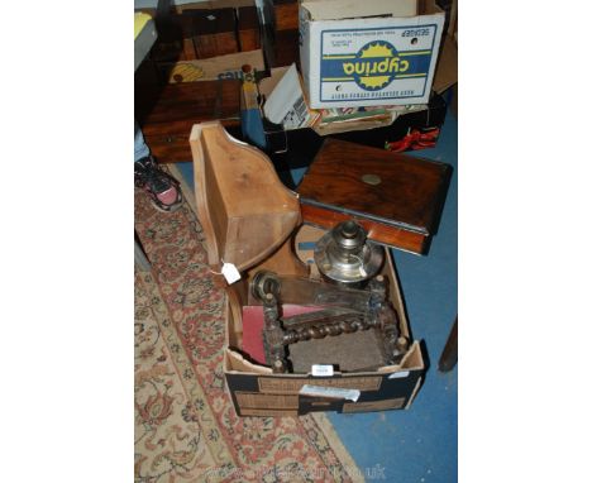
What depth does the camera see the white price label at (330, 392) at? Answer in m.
1.08 m.
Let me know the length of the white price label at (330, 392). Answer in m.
0.11 m.
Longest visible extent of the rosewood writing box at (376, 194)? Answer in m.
0.30 m.
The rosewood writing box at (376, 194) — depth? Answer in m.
1.23 m.
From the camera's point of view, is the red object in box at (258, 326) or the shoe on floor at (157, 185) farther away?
The shoe on floor.
